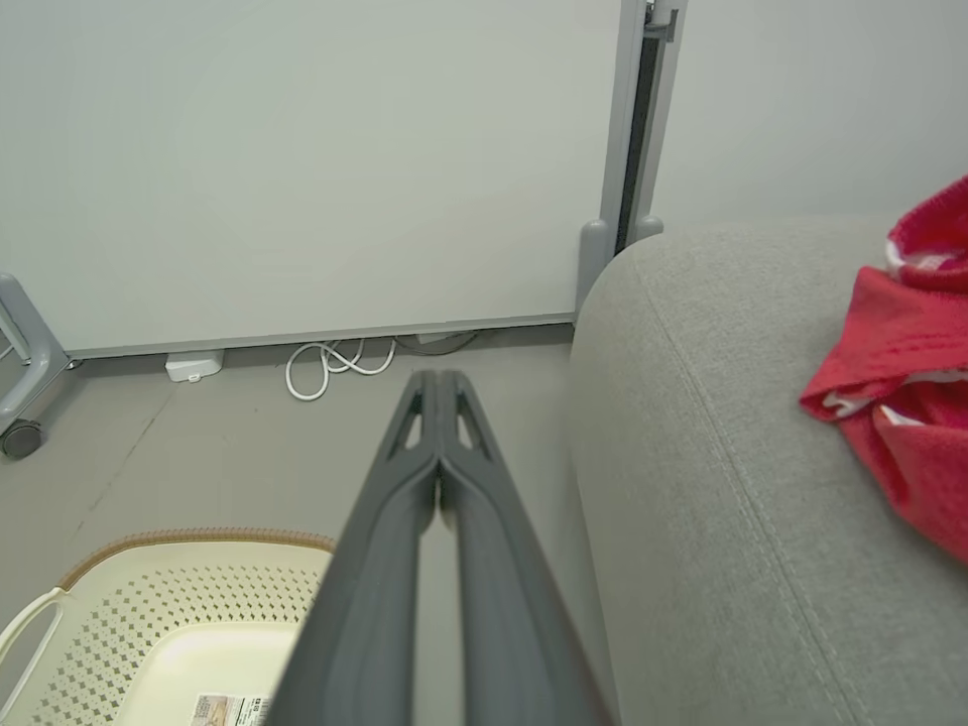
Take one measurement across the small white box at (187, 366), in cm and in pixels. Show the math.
Real size ≈ 9.5 cm
Edges: (166, 368), (221, 365)
Size in pixels = √((221 - 166)² + (368 - 365)²) = 55 px
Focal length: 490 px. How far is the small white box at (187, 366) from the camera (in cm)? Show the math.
Depth = focal length × real size / size in pixels = 490 × 9.5 / 55 = 84.6 cm
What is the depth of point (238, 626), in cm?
52.2
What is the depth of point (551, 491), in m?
0.652
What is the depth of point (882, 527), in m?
0.202
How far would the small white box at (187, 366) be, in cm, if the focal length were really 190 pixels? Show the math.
Depth = focal length × real size / size in pixels = 190 × 9.5 / 55 = 32.8 cm
